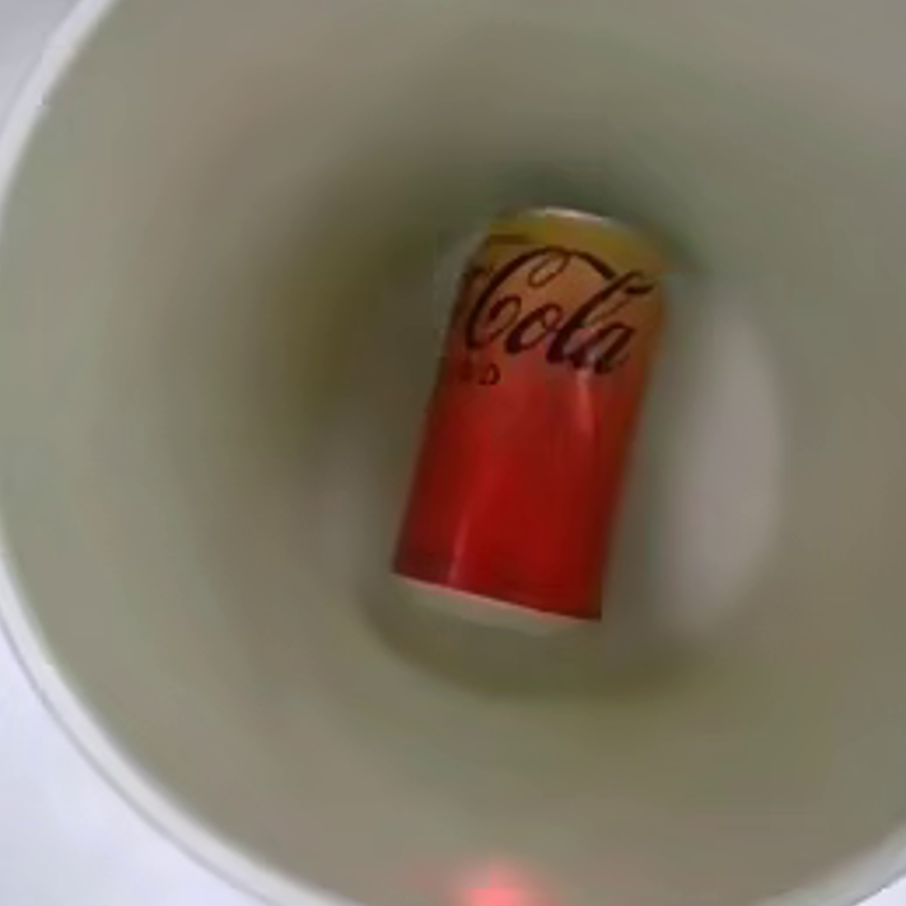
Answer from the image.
(1) How much is the width of the can?
Solution: 6.0 centimetres
(2) Longest side of the can — how long?
Solution: 11.8 centimetres
(3) please estimate depth for the green bin
Solution: 31.3 centimetres
